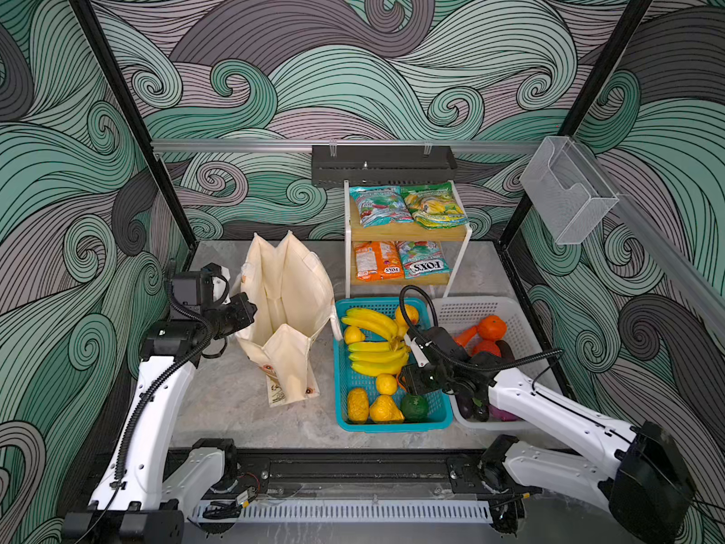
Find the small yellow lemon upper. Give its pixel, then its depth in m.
(352, 335), 0.933 m
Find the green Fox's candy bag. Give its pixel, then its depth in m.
(419, 257), 0.930 m
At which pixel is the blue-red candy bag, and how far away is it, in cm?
(375, 206), 79.3 cm
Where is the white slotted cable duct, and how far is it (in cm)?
(451, 509), 71.5 cm
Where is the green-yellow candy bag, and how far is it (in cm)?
(432, 207), 79.3 cm
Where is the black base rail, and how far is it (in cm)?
(266, 471), 75.2 cm
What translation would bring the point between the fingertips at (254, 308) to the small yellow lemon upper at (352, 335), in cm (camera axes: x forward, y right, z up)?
18.1, 23.4, -9.9
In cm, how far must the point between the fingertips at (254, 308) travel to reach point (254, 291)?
4.3
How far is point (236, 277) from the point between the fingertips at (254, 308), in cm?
8.2
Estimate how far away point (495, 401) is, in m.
0.55
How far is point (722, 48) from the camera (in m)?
0.58
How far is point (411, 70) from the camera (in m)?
0.83
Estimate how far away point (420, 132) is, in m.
0.95
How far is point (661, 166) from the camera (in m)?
0.68
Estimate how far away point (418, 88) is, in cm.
85.8
